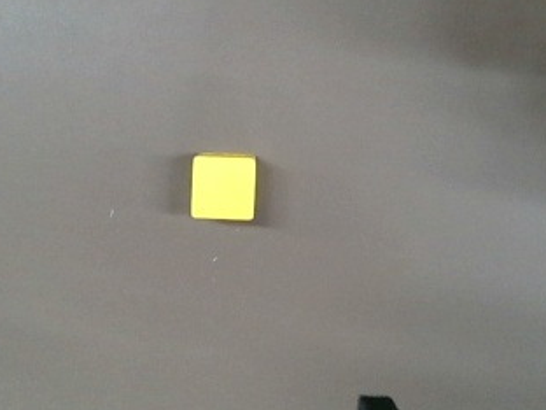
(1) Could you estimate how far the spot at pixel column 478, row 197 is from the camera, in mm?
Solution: around 590 mm
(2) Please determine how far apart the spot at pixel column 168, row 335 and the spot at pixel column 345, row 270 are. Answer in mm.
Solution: around 164 mm
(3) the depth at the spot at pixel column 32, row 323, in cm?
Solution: around 59.1 cm
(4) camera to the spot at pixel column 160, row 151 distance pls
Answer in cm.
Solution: around 57.5 cm
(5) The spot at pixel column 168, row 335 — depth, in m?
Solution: around 0.597 m
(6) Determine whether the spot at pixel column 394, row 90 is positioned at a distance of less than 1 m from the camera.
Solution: yes
